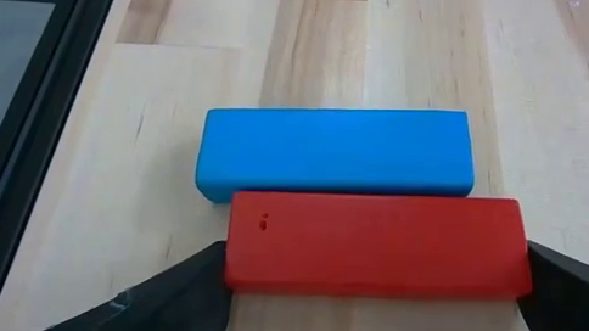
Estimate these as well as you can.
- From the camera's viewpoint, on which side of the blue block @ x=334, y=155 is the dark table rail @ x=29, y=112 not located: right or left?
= right
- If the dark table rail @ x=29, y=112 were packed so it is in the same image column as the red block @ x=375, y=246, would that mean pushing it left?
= no
